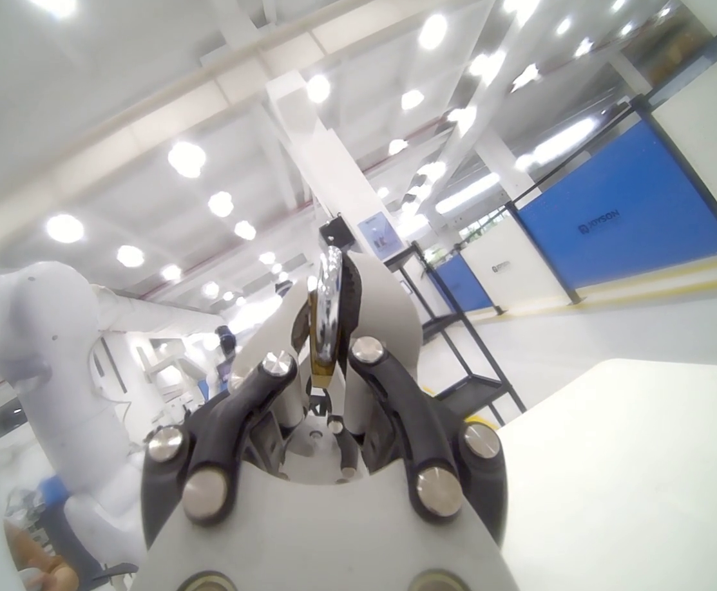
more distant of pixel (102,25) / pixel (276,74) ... pixel (276,74)
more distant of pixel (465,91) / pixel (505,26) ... pixel (465,91)
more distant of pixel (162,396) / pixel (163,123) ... pixel (162,396)
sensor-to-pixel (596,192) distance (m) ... 2.3
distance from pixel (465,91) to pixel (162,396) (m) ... 6.7
